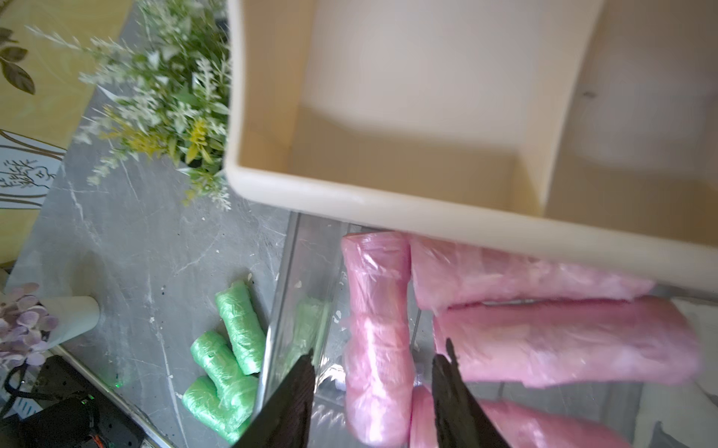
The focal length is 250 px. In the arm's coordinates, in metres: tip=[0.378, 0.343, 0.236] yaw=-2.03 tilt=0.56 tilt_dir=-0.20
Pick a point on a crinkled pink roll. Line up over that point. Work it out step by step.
Crinkled pink roll: pixel (542, 344)
Going straight down, the gripper lands at: (376, 344)
Offset right in the picture ≈ 0.072 m
Offset up in the picture ≈ 0.005 m
Picture right, in the arm's axes = (cos(yaw), sin(yaw)) = (cos(-2.03), sin(-2.03)) = (-0.443, -0.896)
Picture up, in the arm's axes = (-sin(yaw), cos(yaw)) = (0.896, -0.443)
Move = offset right × picture right + offset up × picture up = 0.072 × (-0.443, -0.896) + 0.005 × (0.896, -0.443) = (-0.027, -0.067) m
Goal = tip + move = (0.378, 0.343) + (-0.027, -0.067) = (0.351, 0.276) m
Length of the move = √((-0.027)² + (-0.067)²) = 0.072 m
Already lined up (within 0.02 m)? 0.072 ≥ 0.02, so no
